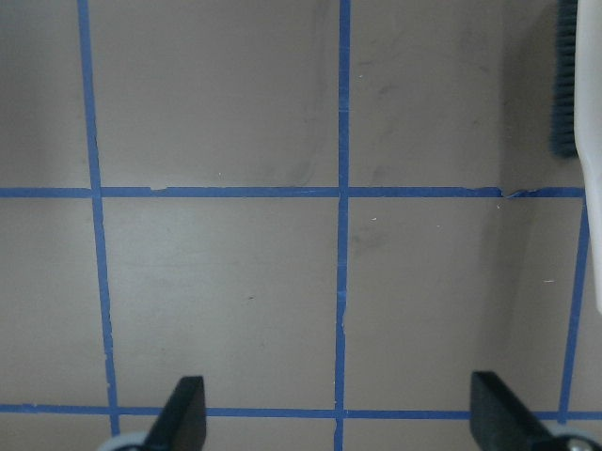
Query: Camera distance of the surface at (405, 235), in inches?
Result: ~17.1 in
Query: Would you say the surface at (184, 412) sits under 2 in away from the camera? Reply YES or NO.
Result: NO
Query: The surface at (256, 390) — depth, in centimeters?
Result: ~46.7 cm
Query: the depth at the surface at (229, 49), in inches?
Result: ~16.0 in
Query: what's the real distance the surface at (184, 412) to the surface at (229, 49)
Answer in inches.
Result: ~14.1 in
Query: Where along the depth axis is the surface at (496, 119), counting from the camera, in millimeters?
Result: ~411 mm
